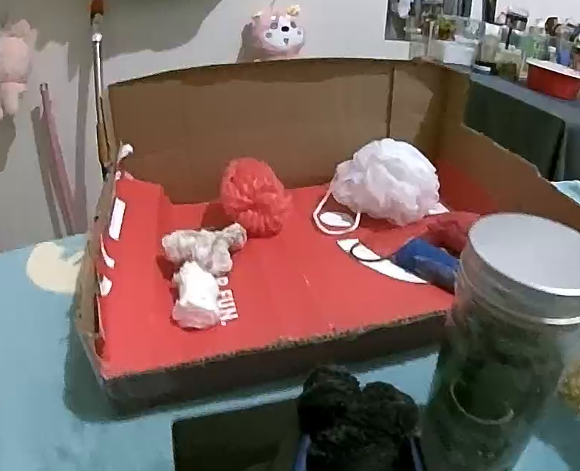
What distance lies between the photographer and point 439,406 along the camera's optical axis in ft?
0.587

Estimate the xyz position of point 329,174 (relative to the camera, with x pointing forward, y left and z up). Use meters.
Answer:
(0.482, -0.041, 0.066)

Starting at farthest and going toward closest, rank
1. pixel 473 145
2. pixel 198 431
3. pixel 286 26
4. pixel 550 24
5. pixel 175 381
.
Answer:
pixel 550 24 > pixel 286 26 > pixel 473 145 > pixel 175 381 > pixel 198 431

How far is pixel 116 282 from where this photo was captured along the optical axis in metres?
0.294

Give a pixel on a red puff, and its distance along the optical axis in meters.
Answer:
(256, 196), 0.375 meters

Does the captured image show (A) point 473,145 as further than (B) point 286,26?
No

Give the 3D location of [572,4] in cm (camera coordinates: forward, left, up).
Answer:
(127.8, -97.9, 92.2)

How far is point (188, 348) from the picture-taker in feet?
0.896

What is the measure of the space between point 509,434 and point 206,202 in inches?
14.55

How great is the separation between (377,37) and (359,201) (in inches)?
40.99

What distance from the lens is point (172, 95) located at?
0.401 m

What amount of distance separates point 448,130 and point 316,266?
9.68 inches

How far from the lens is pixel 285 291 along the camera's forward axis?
0.323 metres

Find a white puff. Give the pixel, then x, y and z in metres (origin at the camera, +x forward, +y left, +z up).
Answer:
(390, 180), at (0.387, -0.087, 0.049)

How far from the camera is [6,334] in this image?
11.74 inches

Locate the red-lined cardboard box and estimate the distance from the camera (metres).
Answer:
(284, 312), 0.301 metres

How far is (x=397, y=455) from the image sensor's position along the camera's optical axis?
87 mm

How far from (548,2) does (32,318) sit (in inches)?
67.52

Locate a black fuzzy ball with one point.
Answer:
(357, 452)

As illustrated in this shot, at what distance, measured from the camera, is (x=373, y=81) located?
441 millimetres

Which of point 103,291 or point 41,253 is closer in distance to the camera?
point 103,291

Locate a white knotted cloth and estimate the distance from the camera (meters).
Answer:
(200, 276), 0.307 meters
